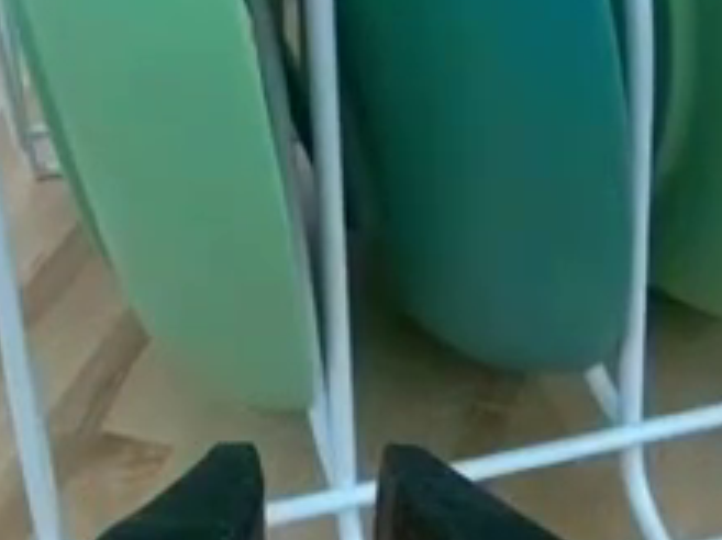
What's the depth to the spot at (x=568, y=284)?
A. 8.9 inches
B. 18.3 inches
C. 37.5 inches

A

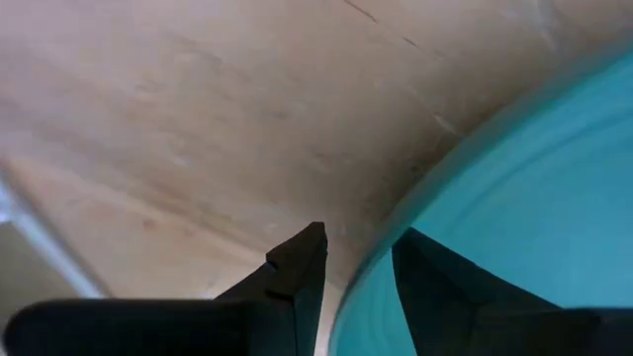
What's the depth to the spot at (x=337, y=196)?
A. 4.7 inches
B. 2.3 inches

A

